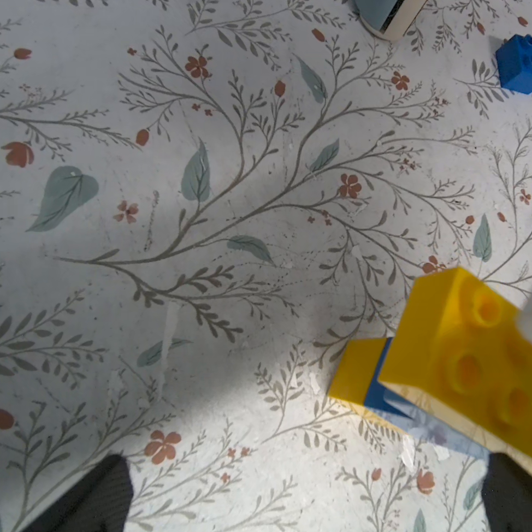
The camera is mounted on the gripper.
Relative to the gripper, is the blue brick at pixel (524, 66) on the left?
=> No
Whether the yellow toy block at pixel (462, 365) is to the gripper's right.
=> Yes
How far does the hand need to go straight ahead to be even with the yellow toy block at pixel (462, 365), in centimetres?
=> 0.8 cm
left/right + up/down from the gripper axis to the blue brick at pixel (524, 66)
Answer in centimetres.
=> Right: 17.1 cm, up: 8.7 cm
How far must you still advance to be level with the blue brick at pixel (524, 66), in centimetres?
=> 25.5 cm
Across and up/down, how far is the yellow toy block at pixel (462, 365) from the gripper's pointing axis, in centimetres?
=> Right: 3.9 cm, up: 2.6 cm
